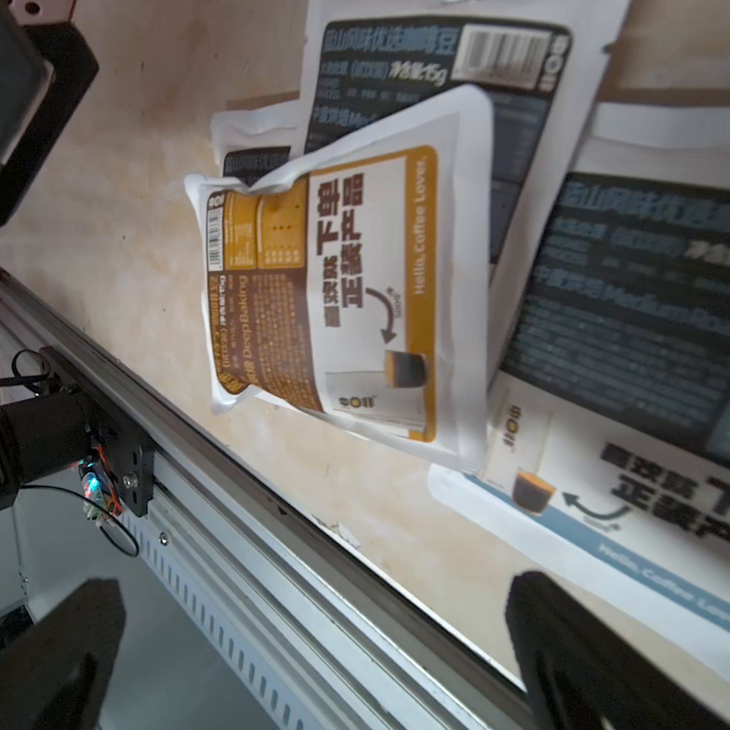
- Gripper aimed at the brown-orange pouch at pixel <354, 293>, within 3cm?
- No
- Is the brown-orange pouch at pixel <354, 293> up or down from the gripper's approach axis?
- Up
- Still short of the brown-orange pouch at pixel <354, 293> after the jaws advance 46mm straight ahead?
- Yes
